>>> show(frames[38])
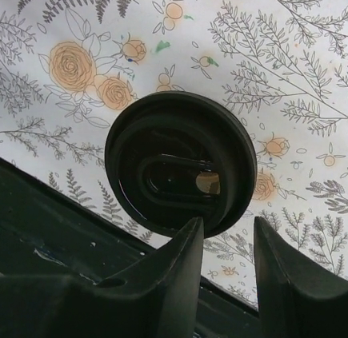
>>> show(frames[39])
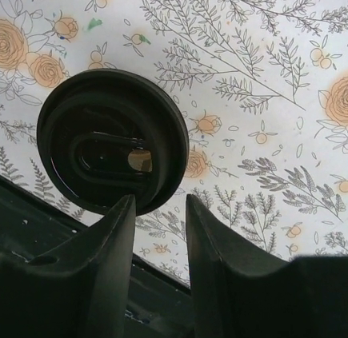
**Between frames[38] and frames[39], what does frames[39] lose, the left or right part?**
left

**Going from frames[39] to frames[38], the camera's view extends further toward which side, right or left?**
left

